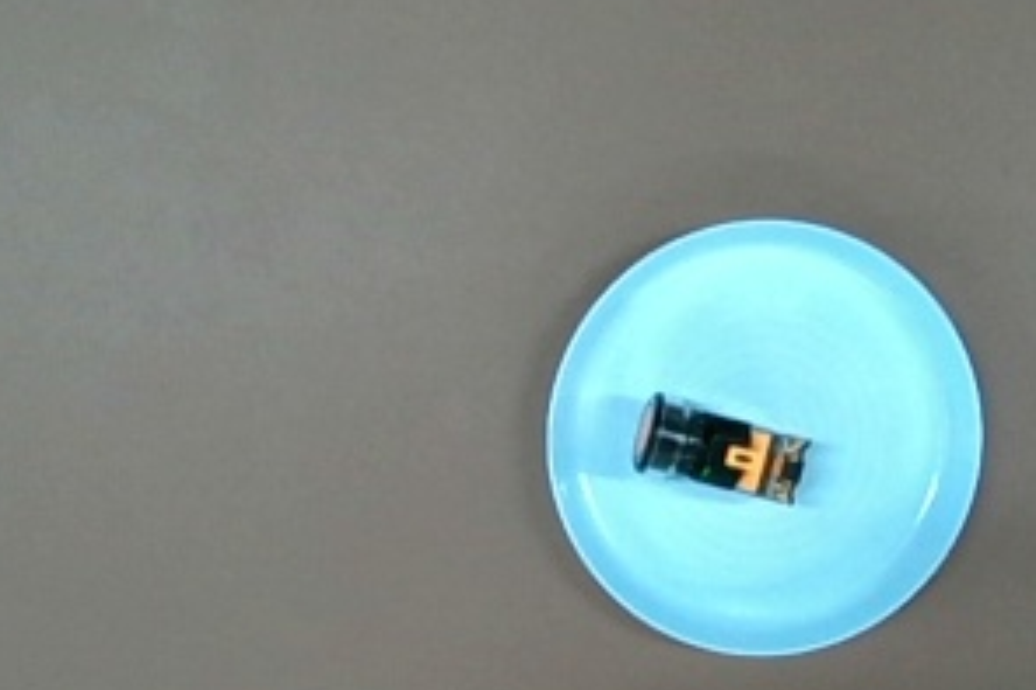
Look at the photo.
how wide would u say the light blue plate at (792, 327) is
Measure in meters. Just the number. 0.187
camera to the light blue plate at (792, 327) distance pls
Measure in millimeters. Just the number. 586
